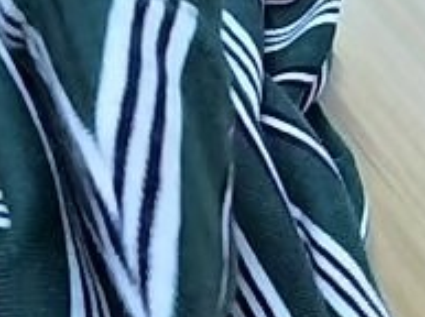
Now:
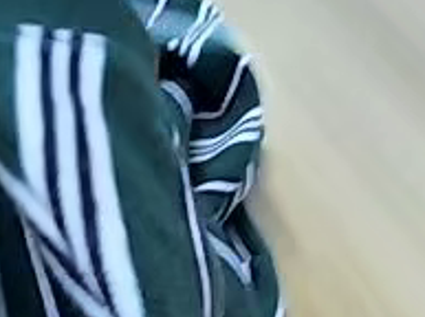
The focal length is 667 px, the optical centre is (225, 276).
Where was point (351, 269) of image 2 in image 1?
out of view
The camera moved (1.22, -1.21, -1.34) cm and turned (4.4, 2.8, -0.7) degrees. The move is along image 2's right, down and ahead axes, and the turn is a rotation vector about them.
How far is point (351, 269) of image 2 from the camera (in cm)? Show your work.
Same point in image 1: out of view, so can't triangulate
Estimated depth ≈ 22.2 cm
